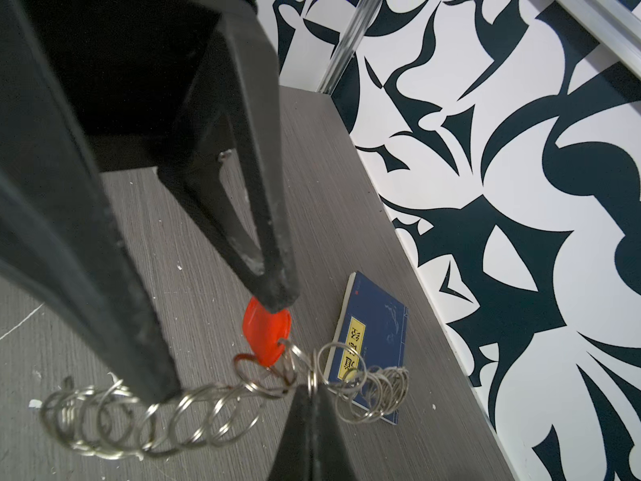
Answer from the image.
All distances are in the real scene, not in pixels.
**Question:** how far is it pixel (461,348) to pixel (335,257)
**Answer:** 0.318 m

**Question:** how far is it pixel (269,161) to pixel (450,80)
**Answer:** 0.578 m

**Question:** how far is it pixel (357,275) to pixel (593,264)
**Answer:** 0.335 m

